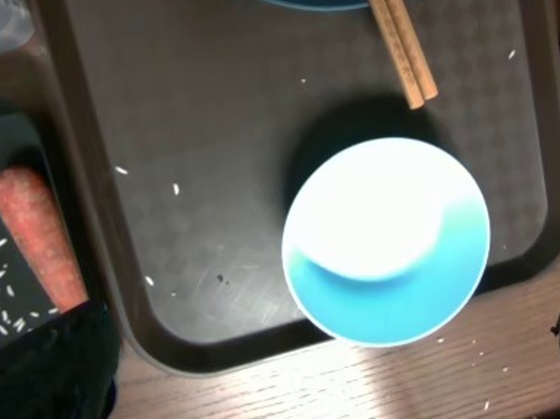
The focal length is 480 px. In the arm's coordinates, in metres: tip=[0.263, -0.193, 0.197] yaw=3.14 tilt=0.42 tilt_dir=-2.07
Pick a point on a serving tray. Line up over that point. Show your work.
Serving tray: at (229, 156)
Where the gripper would land: (264, 181)
Error right in the image ~ -0.021 m
Error up in the image ~ 0.015 m
Image right, in the arm's axes = (cos(yaw), sin(yaw)) = (cos(3.14), sin(3.14)) = (-1.000, 0.002)
Image up, in the arm's axes = (-sin(yaw), cos(yaw)) = (-0.002, -1.000)
Move = error right * image right + error up * image up = -0.021 * (-1.000, 0.002) + 0.015 * (-0.002, -1.000) = (0.021, -0.015) m
Goal = tip + move = (0.263, -0.193) + (0.021, -0.015) = (0.284, -0.208) m
Distance to move = sqrt(0.021**2 + (-0.015)**2) = 0.026 m
Lined up before moving (within 0.02 m)? 0.026 >= 0.02, so no
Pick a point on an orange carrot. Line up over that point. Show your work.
Orange carrot: at (37, 236)
Where the gripper would land: (264, 181)
Error right in the image ~ -0.122 m
Error up in the image ~ -0.024 m
Image right, in the arm's axes = (cos(yaw), sin(yaw)) = (cos(3.14), sin(3.14)) = (-1.000, 0.002)
Image up, in the arm's axes = (-sin(yaw), cos(yaw)) = (-0.002, -1.000)
Move = error right * image right + error up * image up = -0.122 * (-1.000, 0.002) + (-0.024) * (-0.002, -1.000) = (0.122, 0.024) m
Goal = tip + move = (0.263, -0.193) + (0.122, 0.024) = (0.385, -0.169) m
Distance to move = sqrt(0.122**2 + 0.024**2) = 0.124 m
Lined up before moving (within 0.02 m)? 0.124 >= 0.02, so no
